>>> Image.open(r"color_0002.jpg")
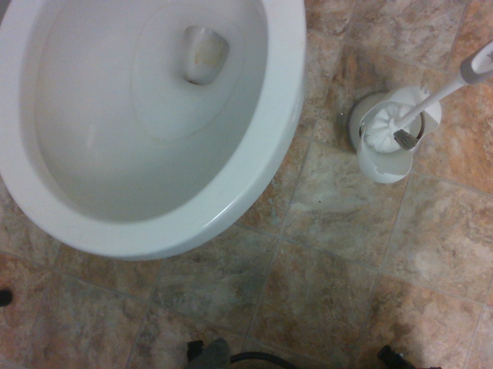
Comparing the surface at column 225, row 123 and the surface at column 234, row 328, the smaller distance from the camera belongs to the surface at column 225, row 123.
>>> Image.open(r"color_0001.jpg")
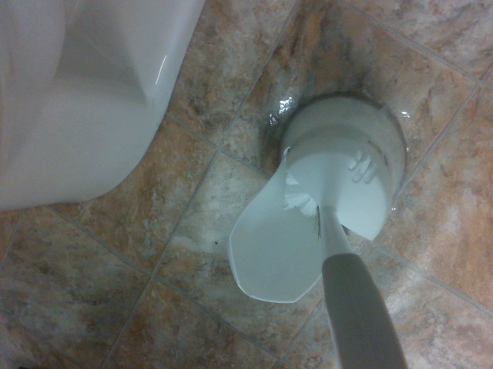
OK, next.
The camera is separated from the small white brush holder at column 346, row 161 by 0.335m.
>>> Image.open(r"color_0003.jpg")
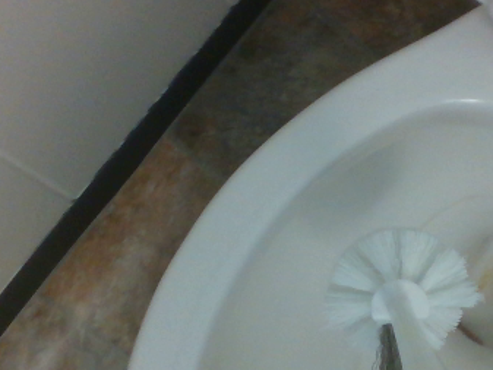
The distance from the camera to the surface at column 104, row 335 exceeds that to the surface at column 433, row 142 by 0.314m.
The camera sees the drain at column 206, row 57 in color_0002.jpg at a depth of 0.795m.
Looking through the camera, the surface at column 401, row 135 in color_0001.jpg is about 0.467m away.
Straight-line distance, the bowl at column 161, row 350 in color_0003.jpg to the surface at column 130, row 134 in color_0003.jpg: 0.370m.
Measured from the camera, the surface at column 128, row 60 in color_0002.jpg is 0.701m away.
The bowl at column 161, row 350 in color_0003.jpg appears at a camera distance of 0.508m.
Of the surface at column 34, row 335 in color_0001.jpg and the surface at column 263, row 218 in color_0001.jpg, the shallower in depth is the surface at column 263, row 218 in color_0001.jpg.
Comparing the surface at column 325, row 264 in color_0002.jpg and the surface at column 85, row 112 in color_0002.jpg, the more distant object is the surface at column 325, row 264 in color_0002.jpg.
